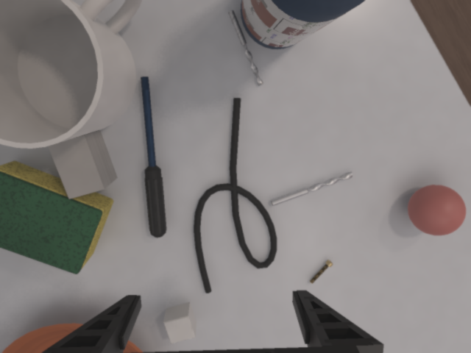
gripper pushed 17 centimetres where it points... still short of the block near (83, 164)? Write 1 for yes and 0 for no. 0
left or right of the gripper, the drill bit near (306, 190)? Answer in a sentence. I'd say right.
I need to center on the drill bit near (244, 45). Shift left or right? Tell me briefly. Right, that's it.
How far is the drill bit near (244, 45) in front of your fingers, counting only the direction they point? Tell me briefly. Around 15.7 centimetres to go.
